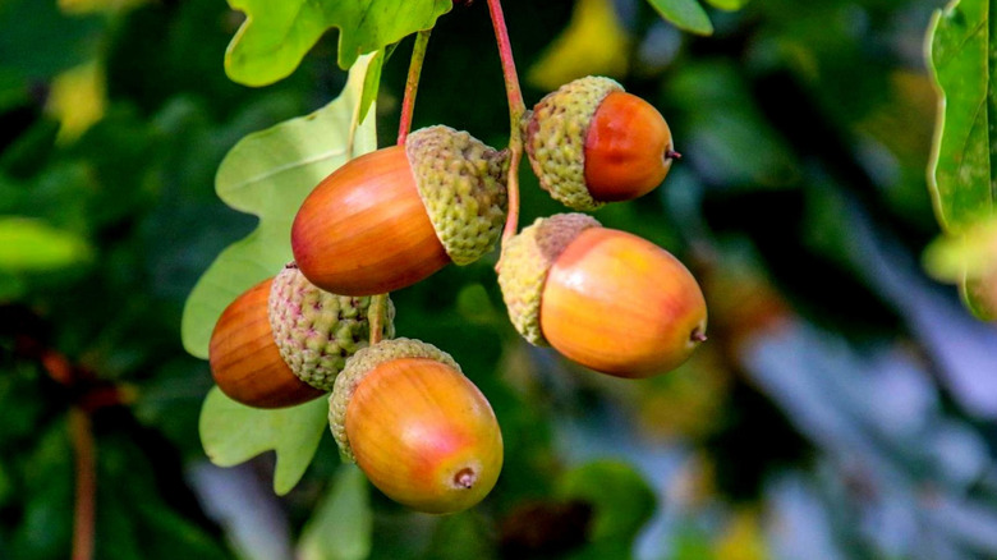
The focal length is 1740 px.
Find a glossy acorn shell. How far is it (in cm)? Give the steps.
Pixel: (621, 306)
Edge pixels: (547, 276), (704, 338)
Apparent size = sqrt((704 - 547)^2 + (338 - 276)^2) = 169 px
True size: about 2.0 cm
Distance = focal length * true size / apparent size = 1740 * 2.0 / 169 = 20.6 cm
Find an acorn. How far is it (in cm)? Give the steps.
Pixel: (401, 212)
Edge pixels: (294, 258), (506, 166)
Apparent size = sqrt((506 - 294)^2 + (258 - 166)^2) = 231 px
True size: about 2.9 cm
Distance = focal length * true size / apparent size = 1740 * 2.9 / 231 = 21.8 cm
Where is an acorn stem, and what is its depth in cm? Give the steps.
Pixel: (412, 85)
Edge pixels: (399, 145), (423, 30)
Apparent size = sqrt((423 - 399)^2 + (145 - 30)^2) = 117 px
True size: about 1.5 cm
Distance = focal length * true size / apparent size = 1740 * 1.5 / 117 = 22.3 cm
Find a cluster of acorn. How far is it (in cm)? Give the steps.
Pixel: (459, 226)
Edge pixels: (244, 403), (674, 157)
Apparent size = sqrt((674 - 244)^2 + (403 - 157)^2) = 495 px
True size: about 6.1 cm
Distance = focal length * true size / apparent size = 1740 * 6.1 / 495 = 21.4 cm
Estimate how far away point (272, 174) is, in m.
0.26
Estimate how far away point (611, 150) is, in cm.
22.0
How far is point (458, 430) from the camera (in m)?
0.21
